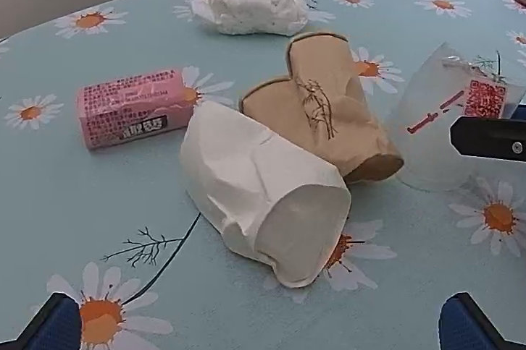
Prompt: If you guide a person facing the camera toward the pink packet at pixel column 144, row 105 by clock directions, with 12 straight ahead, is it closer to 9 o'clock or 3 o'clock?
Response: 3 o'clock

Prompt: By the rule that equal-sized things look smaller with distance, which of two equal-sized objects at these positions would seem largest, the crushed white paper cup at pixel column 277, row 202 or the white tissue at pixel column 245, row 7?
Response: The crushed white paper cup

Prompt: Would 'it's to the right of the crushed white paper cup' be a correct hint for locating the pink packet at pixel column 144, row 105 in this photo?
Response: No

